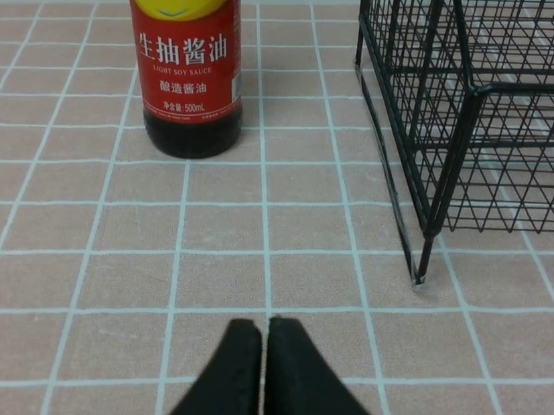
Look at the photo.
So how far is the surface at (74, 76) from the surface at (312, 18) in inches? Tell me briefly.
Looks like 8.5 inches.
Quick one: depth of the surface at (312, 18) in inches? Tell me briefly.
Maybe 21.4 inches.
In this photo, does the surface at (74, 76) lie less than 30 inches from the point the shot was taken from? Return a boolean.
true
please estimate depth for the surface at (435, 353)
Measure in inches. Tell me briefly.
11.1 inches from the camera.
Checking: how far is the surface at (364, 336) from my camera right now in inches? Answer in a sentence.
Its depth is about 11.3 inches.
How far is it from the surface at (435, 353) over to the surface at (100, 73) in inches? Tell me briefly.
12.7 inches
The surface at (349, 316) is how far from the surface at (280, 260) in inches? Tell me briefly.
Around 1.9 inches, point to point.
